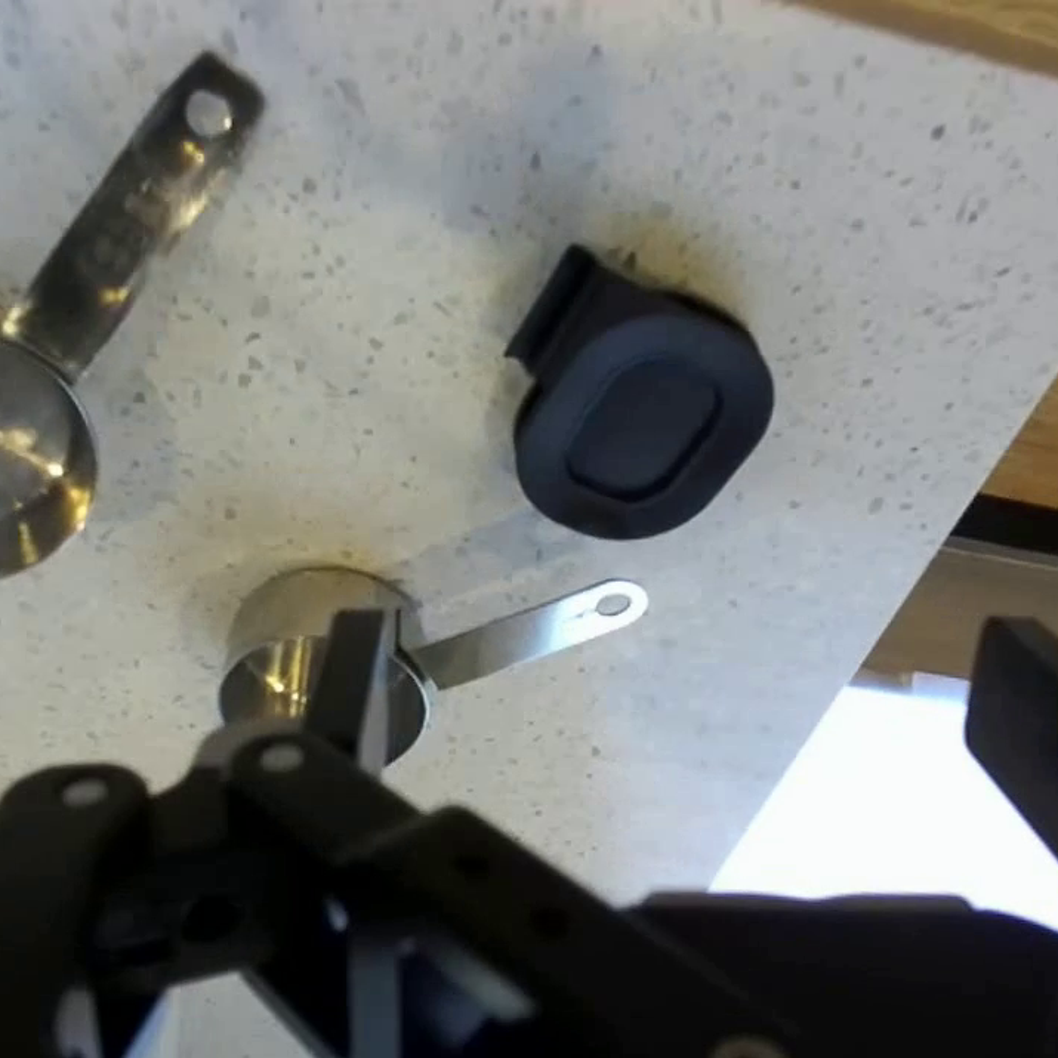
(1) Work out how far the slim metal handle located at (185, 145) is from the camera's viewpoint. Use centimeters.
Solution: It's 21.5 centimeters away.
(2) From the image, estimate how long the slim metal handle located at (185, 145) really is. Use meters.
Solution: around 0.068 meters
